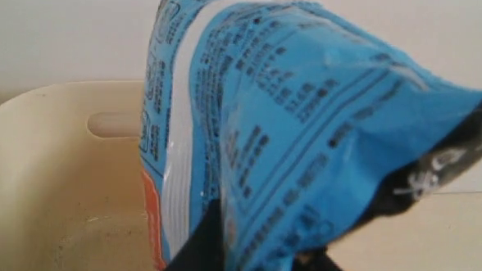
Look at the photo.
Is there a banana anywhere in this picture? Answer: No
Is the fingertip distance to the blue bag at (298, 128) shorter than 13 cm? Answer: Yes.
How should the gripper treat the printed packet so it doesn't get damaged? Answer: Grip it gently, without tearing it
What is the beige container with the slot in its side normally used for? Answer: Holding or carrying things
